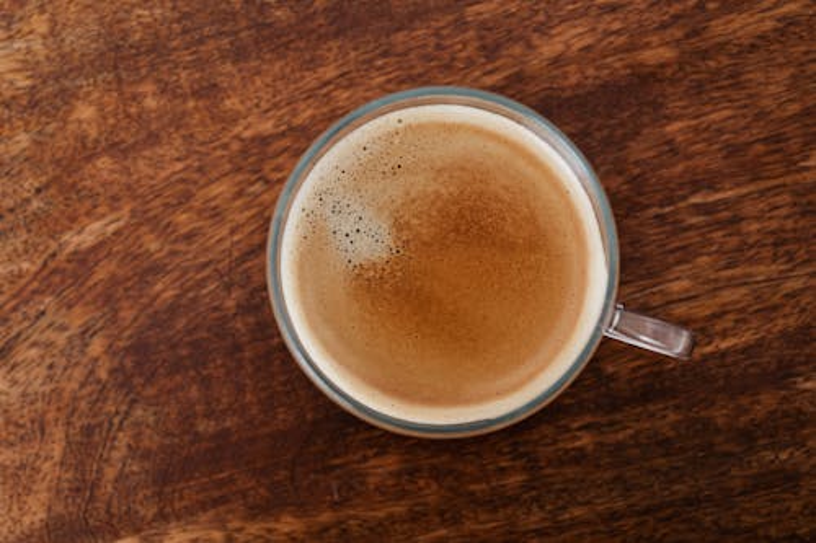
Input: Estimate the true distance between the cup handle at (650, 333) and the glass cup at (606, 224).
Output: 3.0cm
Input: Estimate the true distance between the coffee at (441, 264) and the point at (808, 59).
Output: 11.7cm
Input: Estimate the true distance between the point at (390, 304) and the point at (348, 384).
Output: 2.4cm
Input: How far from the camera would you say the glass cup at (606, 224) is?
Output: 31.9cm
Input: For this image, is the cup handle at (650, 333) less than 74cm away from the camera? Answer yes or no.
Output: yes
